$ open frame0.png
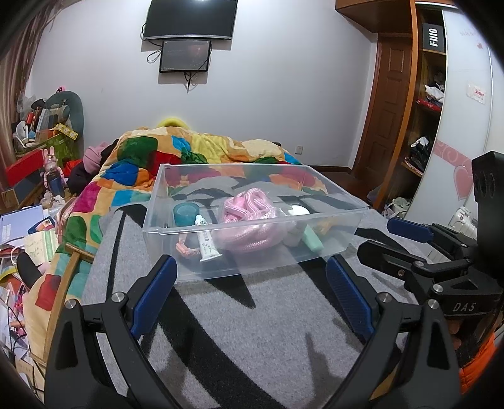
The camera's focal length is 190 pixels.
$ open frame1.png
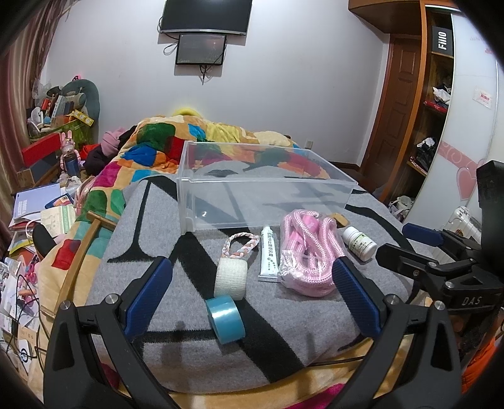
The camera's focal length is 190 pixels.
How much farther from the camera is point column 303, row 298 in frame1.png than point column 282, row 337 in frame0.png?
1.2 in
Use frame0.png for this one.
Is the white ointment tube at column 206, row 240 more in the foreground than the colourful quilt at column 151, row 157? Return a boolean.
true
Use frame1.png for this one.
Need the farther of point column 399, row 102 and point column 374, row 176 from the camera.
point column 374, row 176
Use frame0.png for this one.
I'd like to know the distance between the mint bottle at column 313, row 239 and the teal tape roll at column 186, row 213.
6.6 in
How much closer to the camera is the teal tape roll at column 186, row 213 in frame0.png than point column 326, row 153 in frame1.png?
76.9 in
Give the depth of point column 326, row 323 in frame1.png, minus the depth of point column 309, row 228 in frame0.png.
-2.0 in
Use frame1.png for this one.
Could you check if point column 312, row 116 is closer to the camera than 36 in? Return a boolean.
false
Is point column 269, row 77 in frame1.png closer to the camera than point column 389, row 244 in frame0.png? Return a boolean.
false
